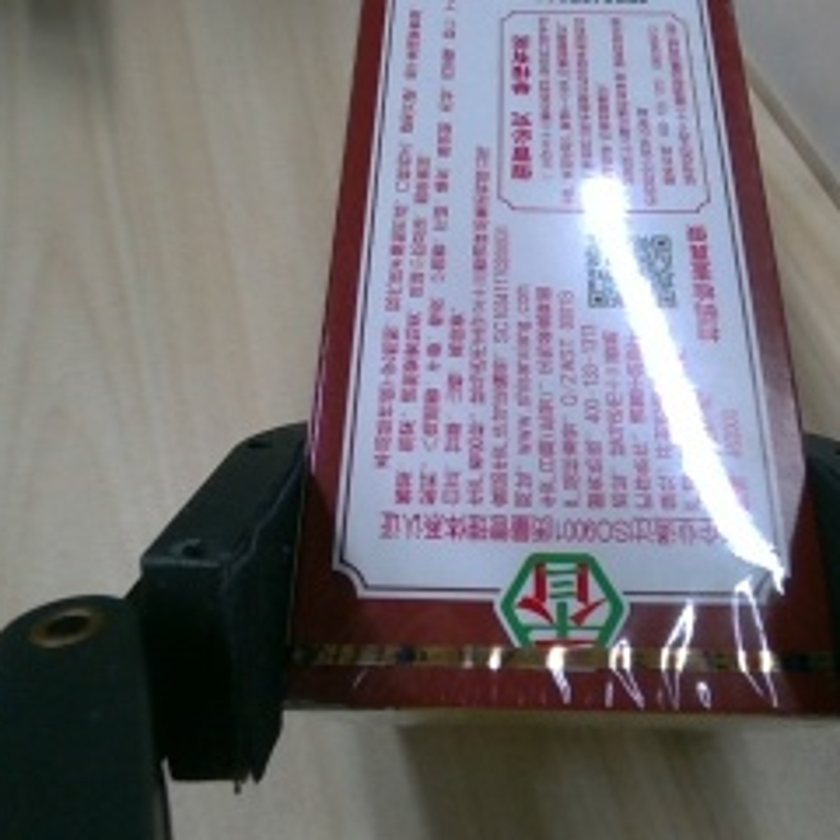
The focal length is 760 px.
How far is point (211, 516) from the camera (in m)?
0.069
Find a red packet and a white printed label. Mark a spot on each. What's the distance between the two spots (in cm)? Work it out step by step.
Red packet: at (558, 551), depth: about 7.6 cm
White printed label: at (558, 428), depth: about 8.0 cm
Gap across the image: about 1.2 cm
Depth gap = 8.0 - 7.6 = 0.4 cm
Total distance = sqrt(gap across the image^2 + depth gap^2) = sqrt(1.2^2 + 0.4^2) = 1.3 cm
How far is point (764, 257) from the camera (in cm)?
8.7
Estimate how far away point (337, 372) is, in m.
0.083
